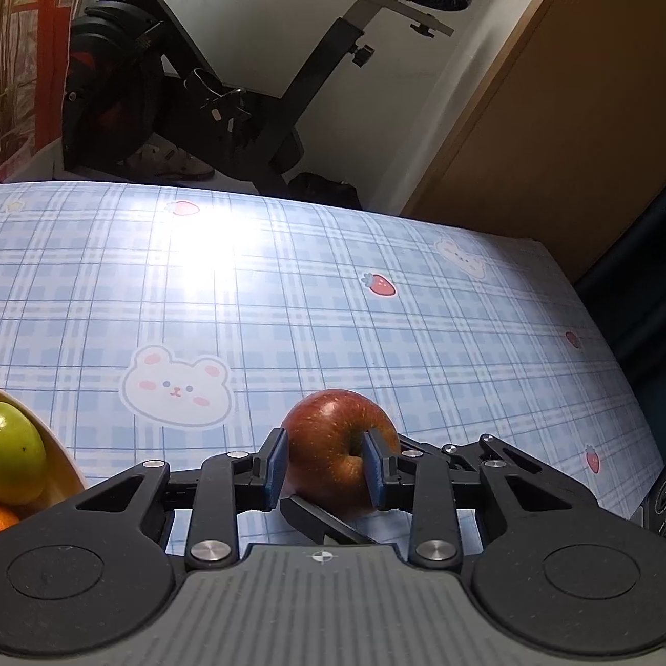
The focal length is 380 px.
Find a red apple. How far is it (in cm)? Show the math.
Pixel: (326, 424)
Edges: (311, 501), (360, 394)
Size in pixels = √((360 - 311)² + (501 - 394)²) = 118 px
True size ≈ 4.8 cm
Distance from the camera = focal length · true size / size in pixels = 380 · 4.8 / 118 = 15.5 cm
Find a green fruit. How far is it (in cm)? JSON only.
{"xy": [16, 468], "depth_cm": 11.6}
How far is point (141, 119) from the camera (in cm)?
76.7
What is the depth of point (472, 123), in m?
0.42
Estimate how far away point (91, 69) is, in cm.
63.7
